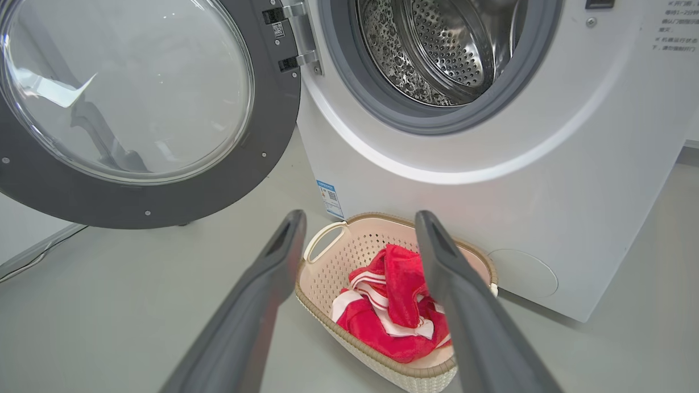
### Estimate how far from the lens pixel <124, 321> is. Reply in plain English.
Approximately 60.3 cm.

### For my depth test, please say which of pixel <368, 282> and pixel <90, 54> is the farther object. Reply in plain English.
pixel <368, 282>

### Does the camera see pixel <555, 234> from a shorter distance than pixel <133, 235>? True or false?
True

### How far is pixel <327, 278> from where the picture was taken? Reply in plain English.
I'd estimate 50.5 cm.

